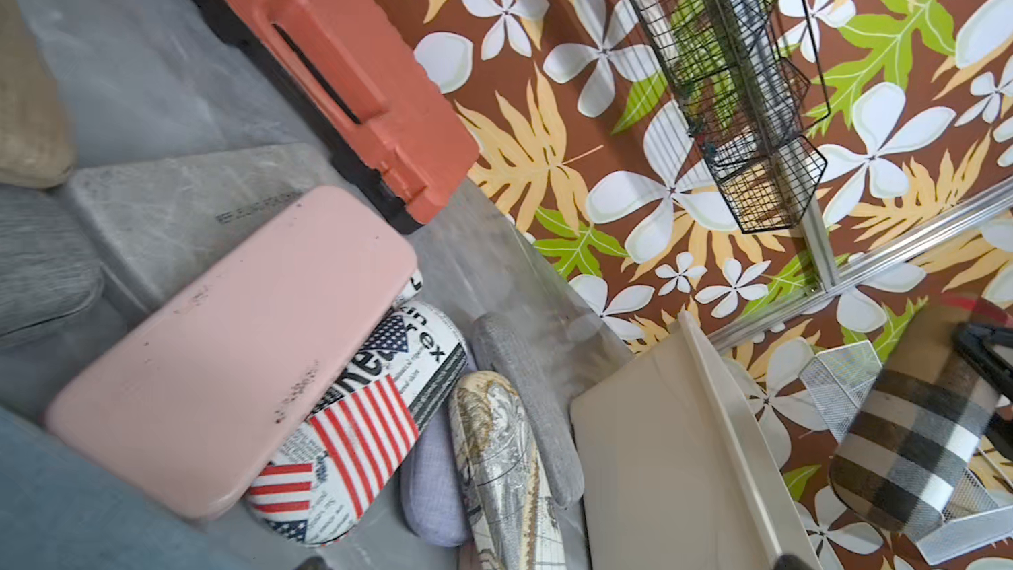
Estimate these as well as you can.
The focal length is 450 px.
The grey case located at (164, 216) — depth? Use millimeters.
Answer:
Roughly 214 mm.
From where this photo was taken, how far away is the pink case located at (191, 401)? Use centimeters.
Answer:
17.8 cm from the camera.
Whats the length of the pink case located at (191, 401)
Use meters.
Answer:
I'd put the pink case located at (191, 401) at 0.158 m.
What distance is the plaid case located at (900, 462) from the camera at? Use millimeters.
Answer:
The camera is 275 mm from the plaid case located at (900, 462).
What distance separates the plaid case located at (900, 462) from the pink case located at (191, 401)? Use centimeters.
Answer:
About 37.1 cm, straight-line.
